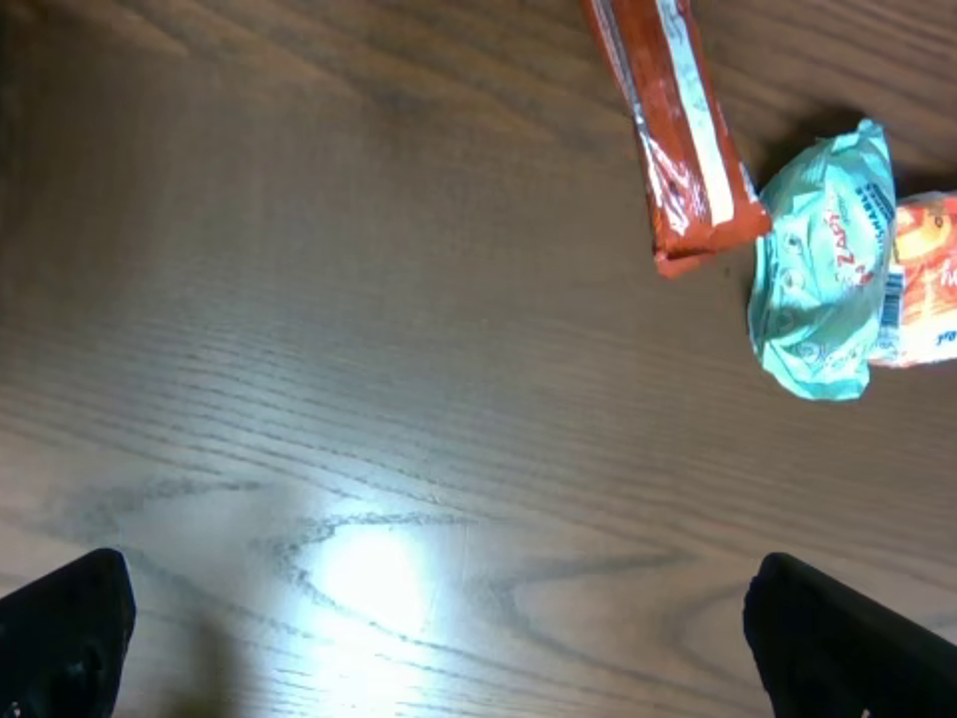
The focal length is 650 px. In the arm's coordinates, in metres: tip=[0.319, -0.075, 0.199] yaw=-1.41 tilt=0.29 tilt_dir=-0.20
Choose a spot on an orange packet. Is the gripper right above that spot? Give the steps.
Orange packet: at (946, 260)
Where the gripper would land: (383, 348)
Gap right in the picture ≈ 0.244 m
Gap up in the picture ≈ 0.044 m
Picture right, in the arm's axes = (cos(yaw), sin(yaw)) = (cos(-1.41), sin(-1.41)) = (0.160, -0.987)
Picture up, in the arm's axes = (-sin(yaw), cos(yaw)) = (0.987, 0.160)
Move = gap right · picture right + gap up · picture up = 0.244 · (0.160, -0.987) + 0.044 · (0.987, 0.160) = (0.082, -0.234) m
Goal = tip + move = (0.319, -0.075) + (0.082, -0.234) = (0.401, -0.309) m
Distance to move = √(0.082² + (-0.234)²) = 0.248 m
Lined up (within 0.02 m)? 0.248 ≥ 0.02, so no
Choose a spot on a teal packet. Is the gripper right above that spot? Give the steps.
Teal packet: at (832, 192)
Where the gripper would land: (383, 348)
Gap right in the picture ≈ 0.184 m
Gap up in the picture ≈ 0.071 m
Picture right, in the arm's axes = (cos(yaw), sin(yaw)) = (cos(-1.41), sin(-1.41)) = (0.160, -0.987)
Picture up, in the arm's axes = (-sin(yaw), cos(yaw)) = (0.987, 0.160)
Move = gap right · picture right + gap up · picture up = 0.184 · (0.160, -0.987) + 0.071 · (0.987, 0.160) = (0.100, -0.170) m
Goal = tip + move = (0.319, -0.075) + (0.100, -0.170) = (0.419, -0.245) m
Distance to move = √(0.100² + (-0.170)²) = 0.197 m
Lined up (within 0.02 m)? 0.197 ≥ 0.02, so no
